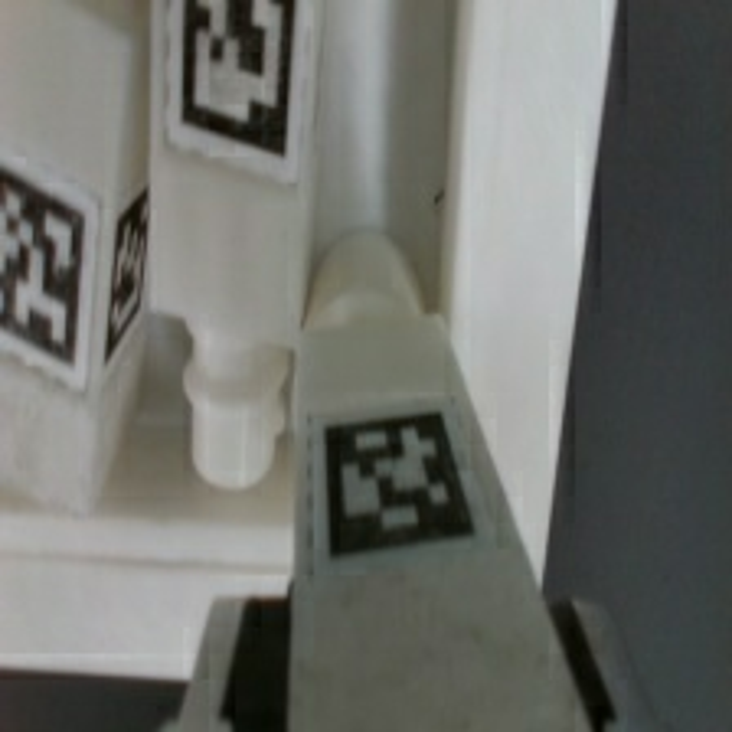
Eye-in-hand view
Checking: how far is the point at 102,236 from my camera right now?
10.3 cm
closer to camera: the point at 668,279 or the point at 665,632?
The point at 668,279
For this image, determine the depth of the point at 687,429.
15.2 cm
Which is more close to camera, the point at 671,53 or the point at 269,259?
The point at 269,259
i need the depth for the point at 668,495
15.7 cm
